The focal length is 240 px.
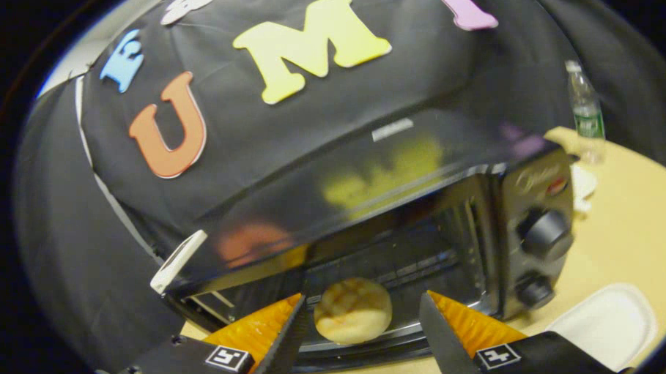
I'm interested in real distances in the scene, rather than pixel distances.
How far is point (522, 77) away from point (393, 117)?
448 mm

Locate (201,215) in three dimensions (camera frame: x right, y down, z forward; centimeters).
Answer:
(-39.4, 8.6, 61.5)

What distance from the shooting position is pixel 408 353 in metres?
0.169

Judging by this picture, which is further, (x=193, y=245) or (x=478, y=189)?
(x=193, y=245)

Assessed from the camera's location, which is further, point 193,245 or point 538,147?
point 193,245

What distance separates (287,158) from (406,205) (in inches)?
19.41

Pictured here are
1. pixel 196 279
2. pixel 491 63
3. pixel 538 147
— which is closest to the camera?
pixel 538 147

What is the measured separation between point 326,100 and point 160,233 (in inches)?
28.63

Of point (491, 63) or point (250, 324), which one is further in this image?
point (491, 63)

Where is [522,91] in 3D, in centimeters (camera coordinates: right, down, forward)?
(52.7, -33.7, 45.5)

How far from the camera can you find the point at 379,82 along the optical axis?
512mm

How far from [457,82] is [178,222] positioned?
927 mm

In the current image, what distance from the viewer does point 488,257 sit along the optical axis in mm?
125

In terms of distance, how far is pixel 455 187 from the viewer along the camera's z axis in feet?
0.323

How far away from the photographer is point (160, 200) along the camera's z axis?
0.613 metres

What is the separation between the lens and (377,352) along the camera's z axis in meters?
0.184

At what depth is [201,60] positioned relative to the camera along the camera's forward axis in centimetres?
50.0

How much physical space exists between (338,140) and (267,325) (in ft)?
1.661

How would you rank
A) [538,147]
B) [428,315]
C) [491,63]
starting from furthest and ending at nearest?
[491,63] → [428,315] → [538,147]

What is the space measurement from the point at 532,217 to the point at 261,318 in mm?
171

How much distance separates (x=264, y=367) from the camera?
0.202 ft

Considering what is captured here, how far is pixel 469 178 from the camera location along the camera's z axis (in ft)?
0.315

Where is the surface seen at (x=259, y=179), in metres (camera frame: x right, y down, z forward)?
(-0.192, -0.024, 0.585)
